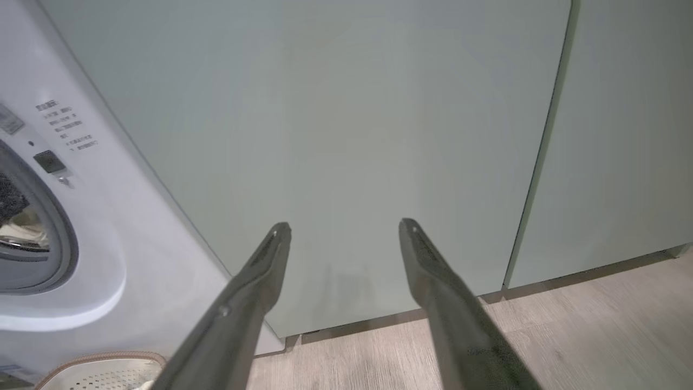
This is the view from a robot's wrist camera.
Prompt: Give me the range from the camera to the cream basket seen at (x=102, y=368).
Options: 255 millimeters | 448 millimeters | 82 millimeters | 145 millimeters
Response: 448 millimeters

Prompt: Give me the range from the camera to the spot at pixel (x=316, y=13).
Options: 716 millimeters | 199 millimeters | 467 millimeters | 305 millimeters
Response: 199 millimeters

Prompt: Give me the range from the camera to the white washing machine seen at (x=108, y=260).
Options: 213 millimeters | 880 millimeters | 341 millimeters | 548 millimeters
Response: 341 millimeters

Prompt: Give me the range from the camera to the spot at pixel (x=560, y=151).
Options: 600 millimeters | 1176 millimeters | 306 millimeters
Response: 306 millimeters

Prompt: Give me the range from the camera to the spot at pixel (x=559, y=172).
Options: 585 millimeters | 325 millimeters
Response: 325 millimeters

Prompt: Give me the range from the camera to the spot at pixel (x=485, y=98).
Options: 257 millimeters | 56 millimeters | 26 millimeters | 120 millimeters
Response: 257 millimeters

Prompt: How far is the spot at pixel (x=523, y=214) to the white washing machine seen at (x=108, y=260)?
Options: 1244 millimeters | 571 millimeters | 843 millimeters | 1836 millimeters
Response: 571 millimeters

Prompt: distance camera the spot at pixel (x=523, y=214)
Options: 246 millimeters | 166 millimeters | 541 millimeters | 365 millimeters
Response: 365 millimeters

